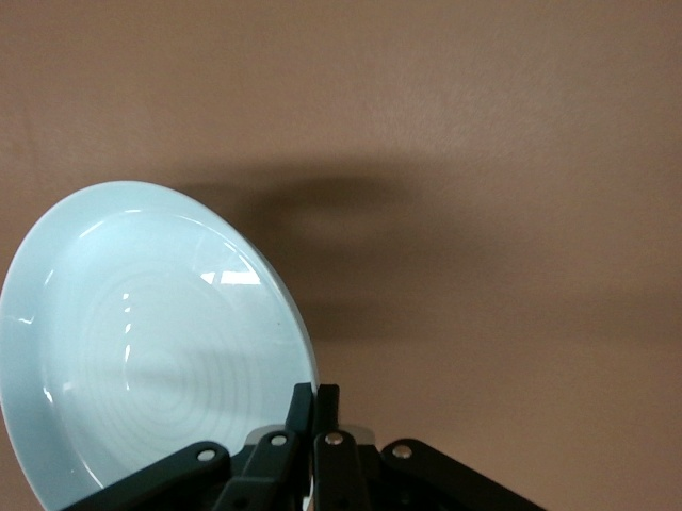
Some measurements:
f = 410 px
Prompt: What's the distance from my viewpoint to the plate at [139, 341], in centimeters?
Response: 19.4 centimeters

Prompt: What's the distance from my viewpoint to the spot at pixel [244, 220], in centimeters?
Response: 27.1 centimeters

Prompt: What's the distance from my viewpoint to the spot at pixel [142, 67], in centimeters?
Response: 25.4 centimeters

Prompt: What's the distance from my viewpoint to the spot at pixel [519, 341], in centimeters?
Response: 27.0 centimeters

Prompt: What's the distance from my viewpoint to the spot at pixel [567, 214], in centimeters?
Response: 24.9 centimeters

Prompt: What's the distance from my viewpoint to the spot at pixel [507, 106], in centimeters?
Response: 23.8 centimeters

